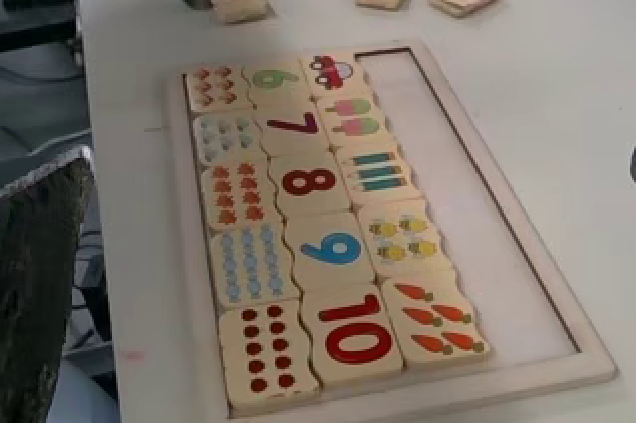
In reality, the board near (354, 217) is 12.9 centimetres wide.
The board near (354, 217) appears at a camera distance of 29.2 centimetres.
